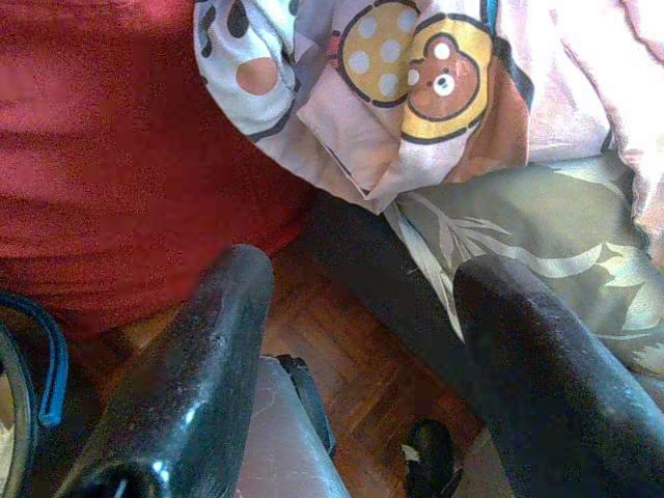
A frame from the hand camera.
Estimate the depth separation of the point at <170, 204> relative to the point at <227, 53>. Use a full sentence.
Along the optical axis, the point at <170, 204> is offset behind the point at <227, 53> by 13.7 cm.
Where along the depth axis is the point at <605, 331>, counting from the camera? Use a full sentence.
As far as I can tell, the point at <605, 331> is 32.4 cm from the camera.
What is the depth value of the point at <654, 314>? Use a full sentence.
The point at <654, 314> is at a depth of 29.7 cm.
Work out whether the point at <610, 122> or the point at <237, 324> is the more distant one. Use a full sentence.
Measured from the camera, the farther of the point at <610, 122> and the point at <237, 324> is the point at <610, 122>.
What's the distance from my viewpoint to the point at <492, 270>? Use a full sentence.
Measured from the camera, the point at <492, 270> is 9.1 cm away.
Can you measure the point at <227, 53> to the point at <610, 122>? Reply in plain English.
Straight-line distance, the point at <227, 53> to the point at <610, 122>: 24.5 cm.
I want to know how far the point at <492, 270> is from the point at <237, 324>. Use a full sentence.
Between the point at <492, 270> and the point at <237, 324>, the distance is 5.5 cm.
